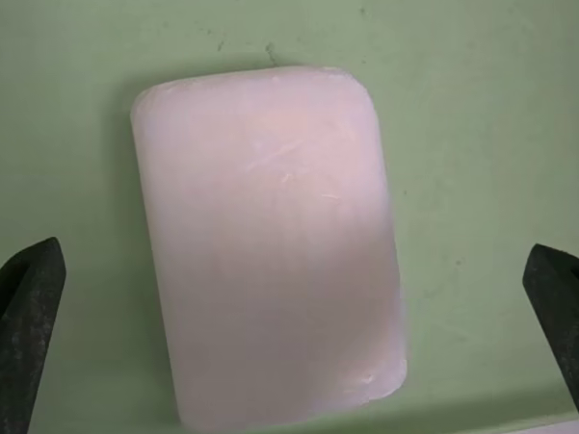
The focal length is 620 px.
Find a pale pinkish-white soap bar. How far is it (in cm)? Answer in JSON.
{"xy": [256, 139], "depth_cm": 14.8}
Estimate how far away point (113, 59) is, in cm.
16.8
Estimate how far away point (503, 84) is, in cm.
18.5
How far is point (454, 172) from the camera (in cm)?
18.4
